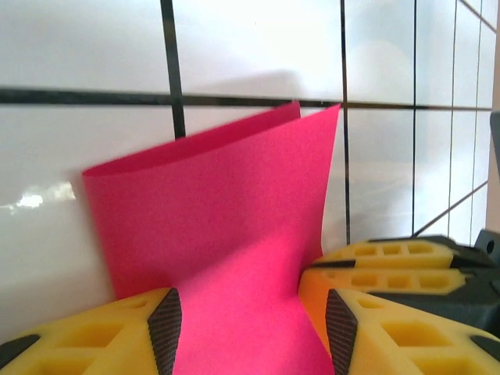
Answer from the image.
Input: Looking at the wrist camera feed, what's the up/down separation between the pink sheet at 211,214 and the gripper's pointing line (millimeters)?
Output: 21 mm up in the wrist view.
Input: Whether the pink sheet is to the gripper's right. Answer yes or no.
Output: No.
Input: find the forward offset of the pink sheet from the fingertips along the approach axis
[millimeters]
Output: About 17 mm.
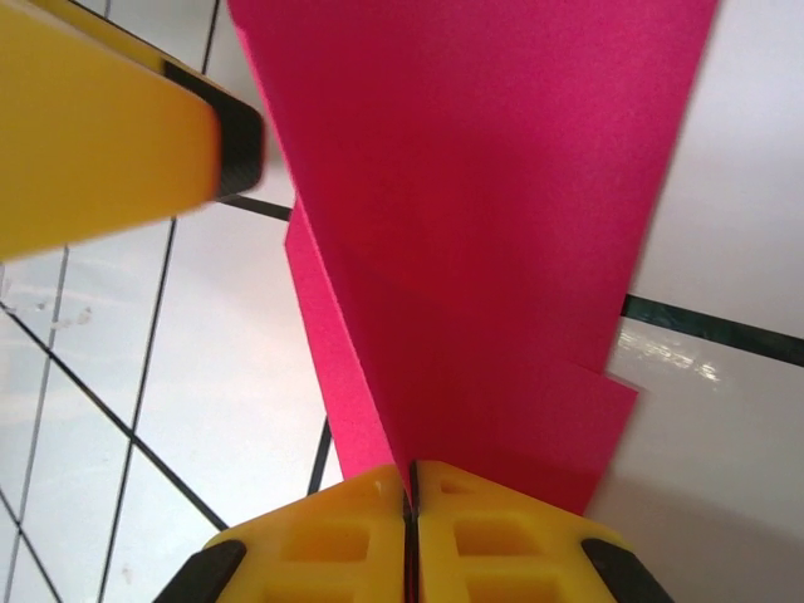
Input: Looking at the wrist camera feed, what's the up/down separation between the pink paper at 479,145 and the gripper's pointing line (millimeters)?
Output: 57 mm up in the wrist view.
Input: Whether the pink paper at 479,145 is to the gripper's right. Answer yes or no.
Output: Yes.
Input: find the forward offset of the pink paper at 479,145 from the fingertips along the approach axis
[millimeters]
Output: About 37 mm.
